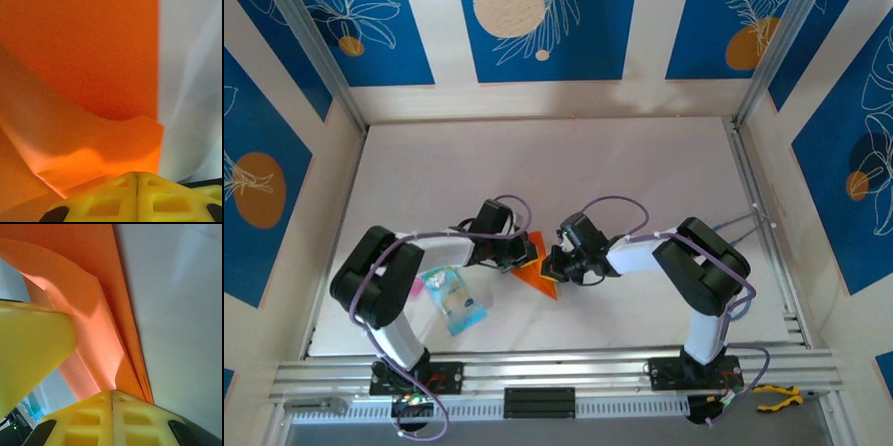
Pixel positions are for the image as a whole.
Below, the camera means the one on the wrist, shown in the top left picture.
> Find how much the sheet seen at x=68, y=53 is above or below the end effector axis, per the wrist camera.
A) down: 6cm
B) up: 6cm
B)
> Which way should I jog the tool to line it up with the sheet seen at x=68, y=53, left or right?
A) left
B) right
A)
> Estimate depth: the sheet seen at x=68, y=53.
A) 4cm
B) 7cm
B)
